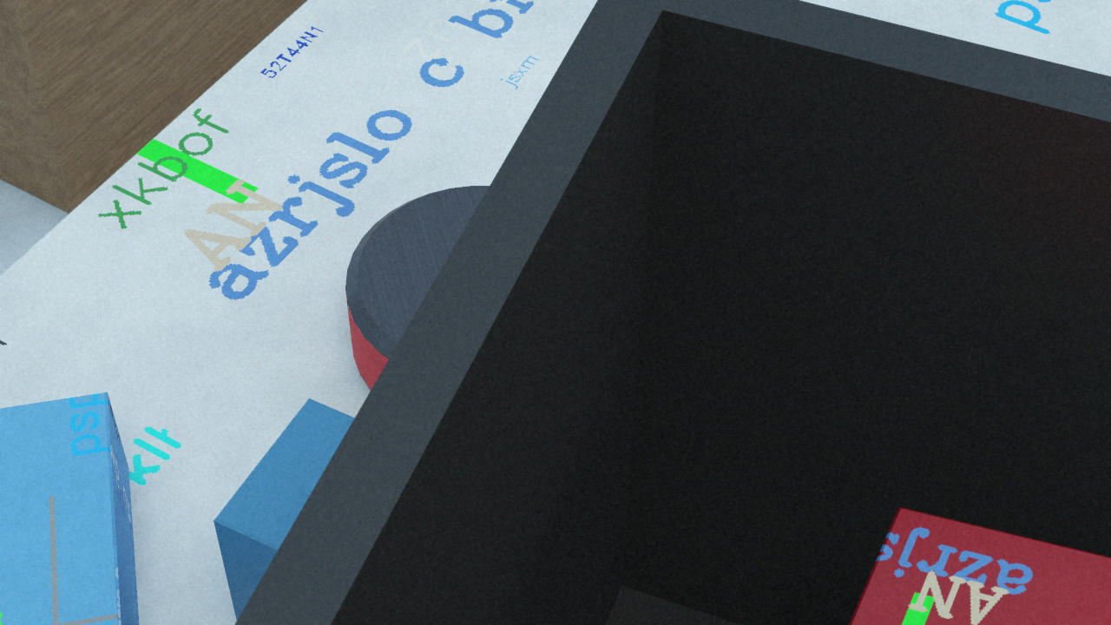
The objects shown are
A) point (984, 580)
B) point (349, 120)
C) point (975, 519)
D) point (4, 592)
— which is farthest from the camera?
point (349, 120)

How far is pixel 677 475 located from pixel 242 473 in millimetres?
153

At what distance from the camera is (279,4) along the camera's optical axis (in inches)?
79.15

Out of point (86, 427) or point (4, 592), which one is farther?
point (86, 427)

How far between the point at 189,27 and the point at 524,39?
1.250 meters

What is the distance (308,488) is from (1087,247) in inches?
8.65

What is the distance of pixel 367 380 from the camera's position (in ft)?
1.890

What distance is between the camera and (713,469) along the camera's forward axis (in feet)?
1.556

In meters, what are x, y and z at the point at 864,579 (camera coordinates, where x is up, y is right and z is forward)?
(-0.072, 0.083, 0.485)

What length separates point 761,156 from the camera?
1.273 feet

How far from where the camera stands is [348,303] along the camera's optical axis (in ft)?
1.859

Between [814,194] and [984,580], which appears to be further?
[814,194]

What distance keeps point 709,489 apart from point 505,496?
135 mm

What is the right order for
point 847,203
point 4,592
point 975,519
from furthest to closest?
point 4,592, point 975,519, point 847,203

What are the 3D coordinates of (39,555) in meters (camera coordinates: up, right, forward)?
(-0.067, -0.142, 0.494)

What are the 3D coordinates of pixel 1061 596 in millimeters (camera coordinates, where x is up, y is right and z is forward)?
(-55, 98, 348)

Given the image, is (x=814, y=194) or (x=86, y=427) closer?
(x=814, y=194)

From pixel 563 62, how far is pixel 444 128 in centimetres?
31.2

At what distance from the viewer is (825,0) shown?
2.355 feet

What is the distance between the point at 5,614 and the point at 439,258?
0.175 m

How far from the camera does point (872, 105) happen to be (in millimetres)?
366

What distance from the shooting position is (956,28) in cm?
70.7

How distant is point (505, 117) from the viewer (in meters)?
0.670
